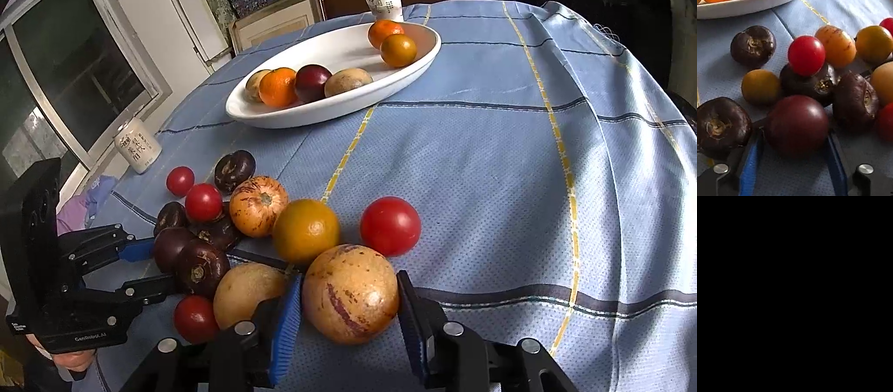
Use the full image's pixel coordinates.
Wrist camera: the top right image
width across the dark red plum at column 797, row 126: 3.6 cm
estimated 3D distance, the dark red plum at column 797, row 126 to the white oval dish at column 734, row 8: 14.1 cm
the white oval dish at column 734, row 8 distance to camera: 17.5 cm
